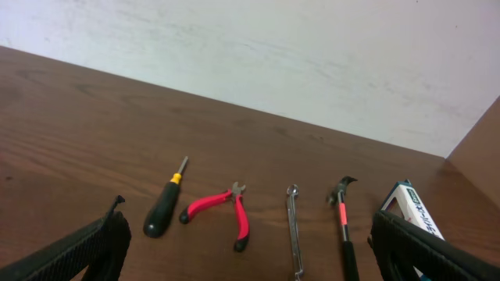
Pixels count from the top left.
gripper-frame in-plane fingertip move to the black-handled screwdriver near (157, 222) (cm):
left by 9.6 / down by 12.0
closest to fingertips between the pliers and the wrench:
pliers
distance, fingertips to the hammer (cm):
34.1
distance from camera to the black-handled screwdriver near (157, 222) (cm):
26.7
